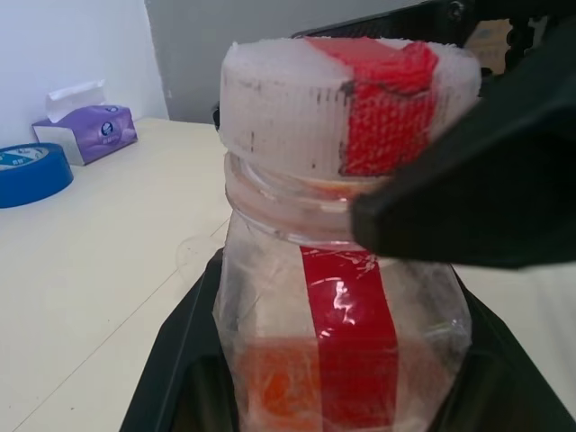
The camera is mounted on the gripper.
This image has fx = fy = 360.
> Would you say the spot at pixel (165, 351) sits under 4 centimetres away from the camera?
No.
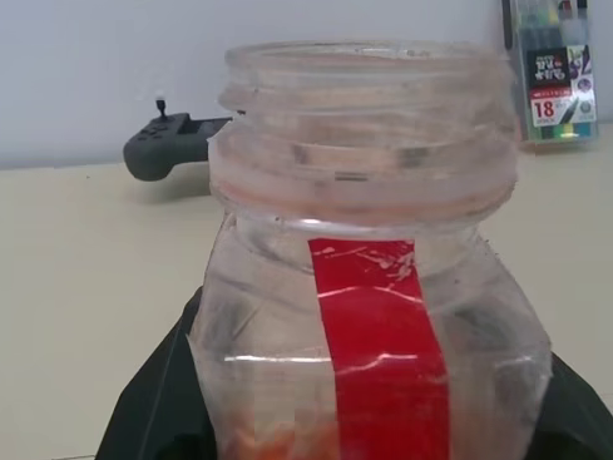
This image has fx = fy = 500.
> Would you say the spot at pixel (520, 48) sits under 25 centimetres away from the camera?
No.
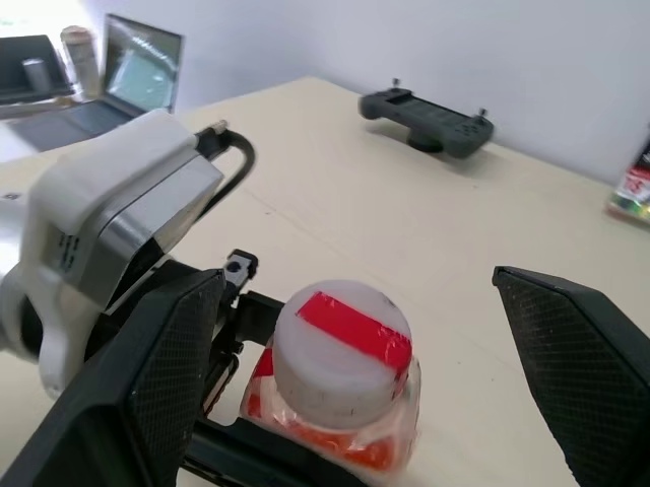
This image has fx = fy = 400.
> Would you say the spot at pixel (110, 242) sits under 23 centimetres away from the camera?
Yes.
